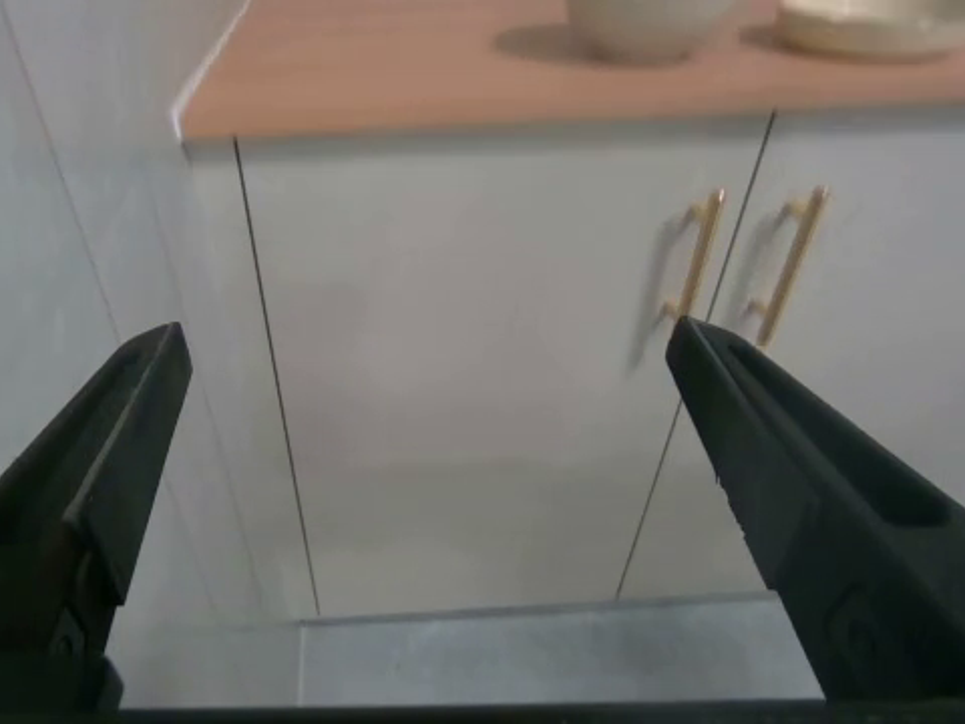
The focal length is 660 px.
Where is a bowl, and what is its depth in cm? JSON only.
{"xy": [642, 31], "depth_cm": 46.0}
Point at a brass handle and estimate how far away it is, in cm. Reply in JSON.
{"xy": [803, 210], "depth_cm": 51.6}
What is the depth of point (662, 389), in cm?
64.0
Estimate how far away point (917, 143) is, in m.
0.493
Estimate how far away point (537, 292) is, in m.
0.551
